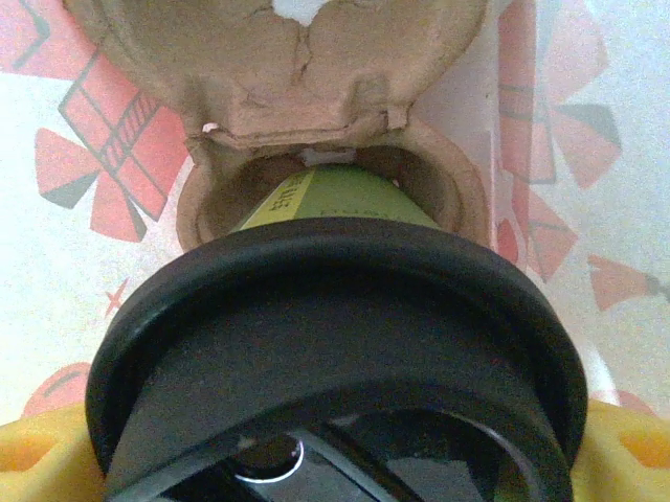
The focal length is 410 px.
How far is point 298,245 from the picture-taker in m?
0.061

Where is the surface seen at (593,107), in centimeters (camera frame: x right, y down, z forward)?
(9.4, -5.4, 14.9)

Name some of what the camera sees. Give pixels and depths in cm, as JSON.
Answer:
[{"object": "brown cardboard carrier", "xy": [284, 105], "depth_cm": 12.5}, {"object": "black lid", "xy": [335, 346], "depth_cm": 5.5}, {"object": "takeout coffee", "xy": [335, 204], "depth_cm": 8.6}]

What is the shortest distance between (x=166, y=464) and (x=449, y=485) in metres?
0.056

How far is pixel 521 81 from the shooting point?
146mm

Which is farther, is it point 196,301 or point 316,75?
point 316,75

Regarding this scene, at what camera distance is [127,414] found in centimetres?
7.8

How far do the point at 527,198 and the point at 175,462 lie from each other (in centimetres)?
16.5

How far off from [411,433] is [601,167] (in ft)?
0.464

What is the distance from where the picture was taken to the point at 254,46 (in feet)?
0.418

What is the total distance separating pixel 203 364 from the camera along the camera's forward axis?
6.2 centimetres

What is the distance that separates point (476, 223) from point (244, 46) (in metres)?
0.097

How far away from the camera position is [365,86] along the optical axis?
0.401ft

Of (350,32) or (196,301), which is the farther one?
(350,32)

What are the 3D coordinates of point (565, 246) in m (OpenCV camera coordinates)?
(0.103, -0.004, 0.183)

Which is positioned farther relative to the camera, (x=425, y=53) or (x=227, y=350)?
(x=425, y=53)

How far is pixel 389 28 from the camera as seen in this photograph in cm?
12.1

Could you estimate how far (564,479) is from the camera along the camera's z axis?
6.3 cm
